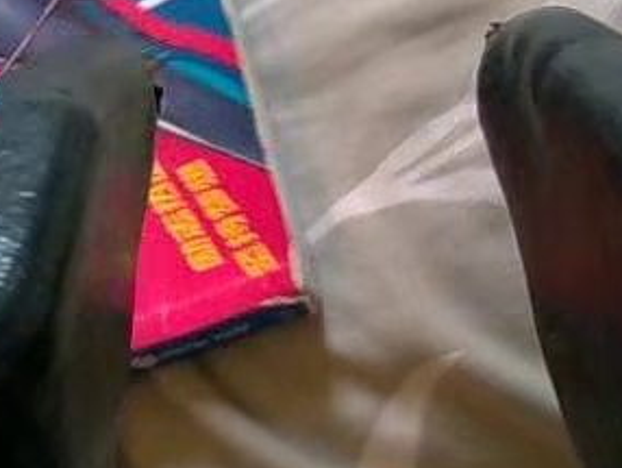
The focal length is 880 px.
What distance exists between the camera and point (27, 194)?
0.062 metres

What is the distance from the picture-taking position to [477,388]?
0.526ft

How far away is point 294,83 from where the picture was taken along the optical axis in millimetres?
182

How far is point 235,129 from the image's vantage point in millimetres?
167

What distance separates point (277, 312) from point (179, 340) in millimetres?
19

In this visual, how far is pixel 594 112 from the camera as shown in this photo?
7.2 cm

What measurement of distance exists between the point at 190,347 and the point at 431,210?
0.172ft

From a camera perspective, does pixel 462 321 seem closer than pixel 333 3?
Yes

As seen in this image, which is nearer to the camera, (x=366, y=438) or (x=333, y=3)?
(x=366, y=438)

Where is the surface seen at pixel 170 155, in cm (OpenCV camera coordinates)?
(-2.8, -1.5, 17.1)

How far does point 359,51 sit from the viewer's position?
0.594ft

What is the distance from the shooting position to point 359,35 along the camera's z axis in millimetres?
182

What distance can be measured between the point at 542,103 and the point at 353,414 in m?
0.094

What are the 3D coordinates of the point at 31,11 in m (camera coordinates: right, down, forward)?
(-0.062, -0.049, 0.191)

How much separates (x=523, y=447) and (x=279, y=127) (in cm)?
7.8

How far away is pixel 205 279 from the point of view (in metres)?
0.161

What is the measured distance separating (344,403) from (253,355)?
19 mm

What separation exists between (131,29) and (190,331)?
0.067 metres

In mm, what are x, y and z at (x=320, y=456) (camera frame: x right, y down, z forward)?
(2, 41, 164)

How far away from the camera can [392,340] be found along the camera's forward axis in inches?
6.44
